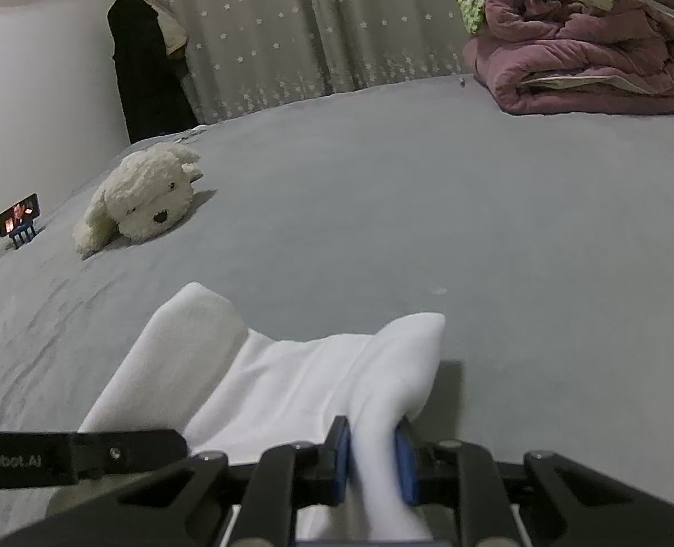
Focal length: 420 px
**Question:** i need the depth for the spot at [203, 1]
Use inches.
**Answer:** 85.5in, roughly.

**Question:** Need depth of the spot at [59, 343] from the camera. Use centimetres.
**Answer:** Around 36.0cm.

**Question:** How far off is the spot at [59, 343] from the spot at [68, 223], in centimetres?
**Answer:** Looks like 65.4cm.

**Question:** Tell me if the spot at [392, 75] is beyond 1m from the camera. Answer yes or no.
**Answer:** Yes

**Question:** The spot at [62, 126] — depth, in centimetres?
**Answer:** The depth is 181.6cm.

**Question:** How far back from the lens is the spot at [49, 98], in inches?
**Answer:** Somewhere near 67.2in.

